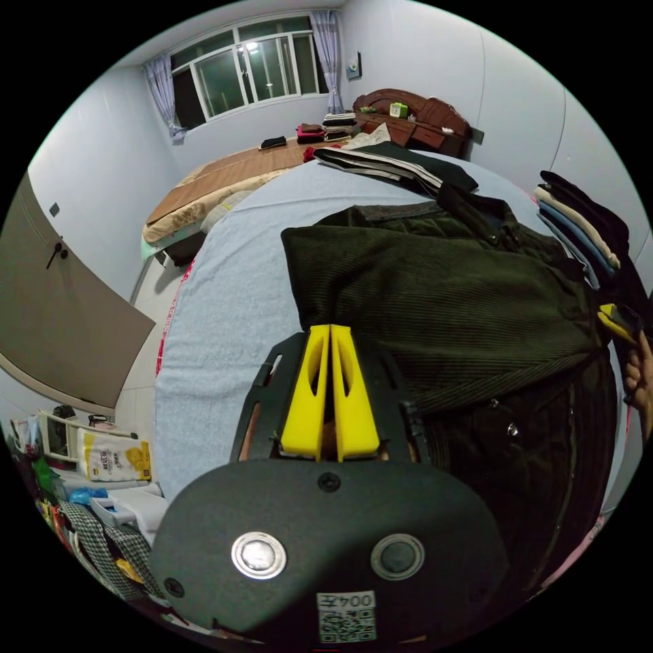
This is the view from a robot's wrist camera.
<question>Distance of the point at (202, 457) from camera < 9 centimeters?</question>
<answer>No</answer>
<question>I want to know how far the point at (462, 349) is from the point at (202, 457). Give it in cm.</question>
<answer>Around 29.4 centimeters, point to point.</answer>
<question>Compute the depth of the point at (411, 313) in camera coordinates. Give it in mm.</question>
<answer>Around 177 millimeters.</answer>
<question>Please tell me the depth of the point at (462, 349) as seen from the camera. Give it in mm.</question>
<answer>Around 157 millimeters.</answer>
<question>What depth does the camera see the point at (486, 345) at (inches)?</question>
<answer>Its depth is about 6.2 inches.</answer>
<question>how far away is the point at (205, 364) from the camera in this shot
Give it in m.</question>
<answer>Its depth is about 0.203 meters.</answer>
